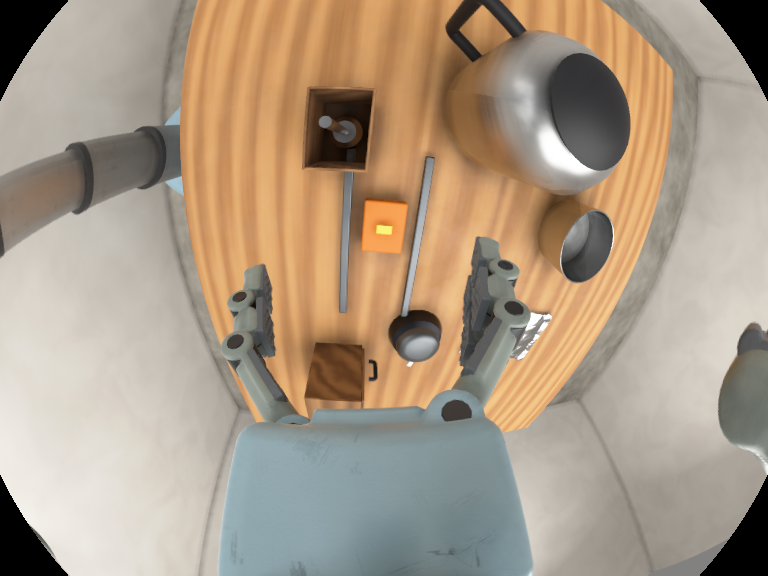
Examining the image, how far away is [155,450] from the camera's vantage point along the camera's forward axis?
2.429 ft

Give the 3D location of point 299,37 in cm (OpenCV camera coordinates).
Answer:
(-11.0, -32.6, 20.8)

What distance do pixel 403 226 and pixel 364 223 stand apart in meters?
0.052

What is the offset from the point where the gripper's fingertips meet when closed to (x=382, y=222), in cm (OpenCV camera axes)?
(0.7, -7.7, 18.5)

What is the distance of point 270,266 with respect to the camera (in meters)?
0.384

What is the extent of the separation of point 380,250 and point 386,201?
0.069m

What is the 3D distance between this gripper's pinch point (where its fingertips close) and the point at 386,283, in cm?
26.7

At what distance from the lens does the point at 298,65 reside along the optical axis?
0.232 m

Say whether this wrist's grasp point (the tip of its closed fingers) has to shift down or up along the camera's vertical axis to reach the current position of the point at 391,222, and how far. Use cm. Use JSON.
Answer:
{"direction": "up", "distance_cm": 7.7}

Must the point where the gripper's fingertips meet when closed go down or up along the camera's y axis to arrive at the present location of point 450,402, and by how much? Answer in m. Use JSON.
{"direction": "down", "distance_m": 0.038}

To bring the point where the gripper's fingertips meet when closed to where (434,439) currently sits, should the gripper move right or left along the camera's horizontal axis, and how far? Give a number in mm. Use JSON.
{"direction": "right", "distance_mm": 20}

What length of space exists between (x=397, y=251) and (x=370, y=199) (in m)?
0.081

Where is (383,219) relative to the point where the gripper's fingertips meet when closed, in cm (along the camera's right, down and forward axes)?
(0.8, -8.0, 18.3)

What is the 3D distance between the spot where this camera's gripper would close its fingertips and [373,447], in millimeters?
107

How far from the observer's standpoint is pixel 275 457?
0.144ft

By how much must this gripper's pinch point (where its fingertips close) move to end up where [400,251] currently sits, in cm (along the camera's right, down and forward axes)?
(3.2, -4.1, 20.8)

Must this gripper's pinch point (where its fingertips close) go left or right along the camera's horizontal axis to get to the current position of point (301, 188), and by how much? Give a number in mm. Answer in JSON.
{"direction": "left", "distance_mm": 105}

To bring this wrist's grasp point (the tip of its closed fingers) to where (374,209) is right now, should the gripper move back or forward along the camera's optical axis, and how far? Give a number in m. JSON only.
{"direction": "forward", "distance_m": 0.175}

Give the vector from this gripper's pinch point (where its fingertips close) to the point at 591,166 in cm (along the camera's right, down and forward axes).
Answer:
(18.0, -9.1, 0.1)

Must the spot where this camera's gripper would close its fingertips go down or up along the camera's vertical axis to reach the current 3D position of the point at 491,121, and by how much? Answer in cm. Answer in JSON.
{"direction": "up", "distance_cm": 13.1}
